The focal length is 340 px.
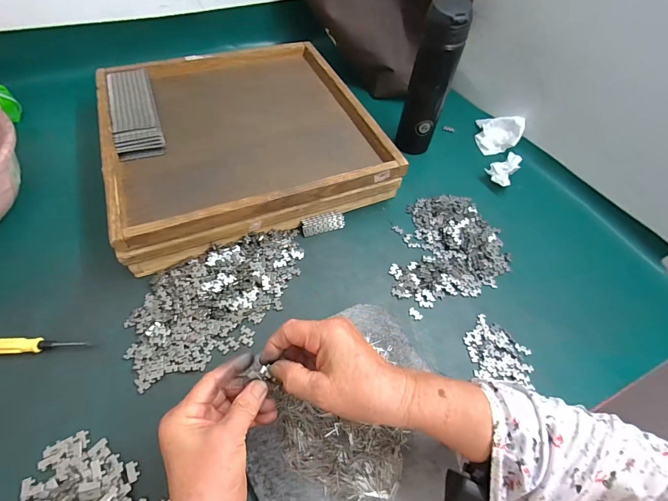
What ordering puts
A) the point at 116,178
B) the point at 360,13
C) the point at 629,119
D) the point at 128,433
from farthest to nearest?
the point at 360,13
the point at 629,119
the point at 116,178
the point at 128,433

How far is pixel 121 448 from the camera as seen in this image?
13.16 inches

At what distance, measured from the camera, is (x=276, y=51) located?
2.173ft

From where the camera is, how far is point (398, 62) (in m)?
0.679

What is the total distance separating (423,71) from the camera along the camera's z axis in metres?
0.520

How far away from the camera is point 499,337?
1.372 feet

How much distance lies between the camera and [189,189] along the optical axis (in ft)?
1.517

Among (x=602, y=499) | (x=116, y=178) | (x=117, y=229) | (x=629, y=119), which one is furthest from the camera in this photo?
(x=629, y=119)

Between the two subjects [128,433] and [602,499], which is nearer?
[602,499]

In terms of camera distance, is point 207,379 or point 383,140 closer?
point 207,379

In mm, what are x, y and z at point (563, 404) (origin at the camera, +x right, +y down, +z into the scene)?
(185, 124, 278)

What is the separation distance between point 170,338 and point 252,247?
14.8cm

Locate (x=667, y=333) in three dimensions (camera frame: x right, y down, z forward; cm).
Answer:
(46.0, 11.3, 47.4)

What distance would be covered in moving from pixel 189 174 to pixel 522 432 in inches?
18.91

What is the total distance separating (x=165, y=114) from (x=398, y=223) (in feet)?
1.343

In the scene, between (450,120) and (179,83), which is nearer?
(179,83)

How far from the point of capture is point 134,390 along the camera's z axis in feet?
1.195

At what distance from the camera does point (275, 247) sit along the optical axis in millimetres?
469

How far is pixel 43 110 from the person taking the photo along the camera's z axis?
63.4 cm

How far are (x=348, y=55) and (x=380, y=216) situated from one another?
394 mm

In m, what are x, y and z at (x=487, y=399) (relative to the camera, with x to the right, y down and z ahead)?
(0.122, 0.119, 0.274)

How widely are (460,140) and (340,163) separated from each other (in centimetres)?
29.0

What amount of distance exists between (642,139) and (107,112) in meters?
0.792
